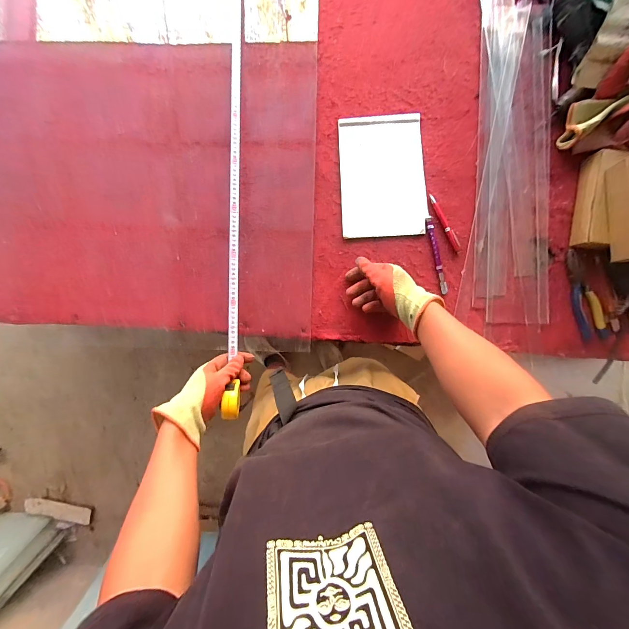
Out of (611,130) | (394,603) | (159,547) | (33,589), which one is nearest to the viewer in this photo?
(394,603)

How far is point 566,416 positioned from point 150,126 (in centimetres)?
89.5

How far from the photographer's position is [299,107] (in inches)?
26.16

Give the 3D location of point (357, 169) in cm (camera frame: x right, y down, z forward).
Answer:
(9.6, -32.1, 65.6)

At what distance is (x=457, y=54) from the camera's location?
0.658m

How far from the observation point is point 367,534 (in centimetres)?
22.9

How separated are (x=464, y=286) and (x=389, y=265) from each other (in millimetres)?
182

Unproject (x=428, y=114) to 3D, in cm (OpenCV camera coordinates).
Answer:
(25.2, -44.4, 65.6)

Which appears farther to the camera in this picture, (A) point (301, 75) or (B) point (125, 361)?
(B) point (125, 361)

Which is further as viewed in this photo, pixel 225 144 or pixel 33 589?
pixel 33 589

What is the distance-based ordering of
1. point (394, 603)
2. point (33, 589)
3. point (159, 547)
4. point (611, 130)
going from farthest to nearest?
point (33, 589) → point (611, 130) → point (159, 547) → point (394, 603)

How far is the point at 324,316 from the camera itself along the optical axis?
2.112 ft

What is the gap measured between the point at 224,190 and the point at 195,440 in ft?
1.658

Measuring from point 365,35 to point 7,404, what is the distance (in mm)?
2124

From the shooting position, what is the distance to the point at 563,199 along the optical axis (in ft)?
2.100

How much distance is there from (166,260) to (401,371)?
1.034 metres

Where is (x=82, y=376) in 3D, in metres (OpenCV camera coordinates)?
(-1.200, 0.318, 1.530)

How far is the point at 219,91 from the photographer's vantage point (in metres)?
0.652

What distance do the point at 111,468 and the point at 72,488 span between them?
20.8cm

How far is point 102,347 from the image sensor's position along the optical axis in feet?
5.081

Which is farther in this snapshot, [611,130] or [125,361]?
[125,361]

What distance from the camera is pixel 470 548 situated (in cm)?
19.5

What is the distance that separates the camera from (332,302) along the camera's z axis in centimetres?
64.9
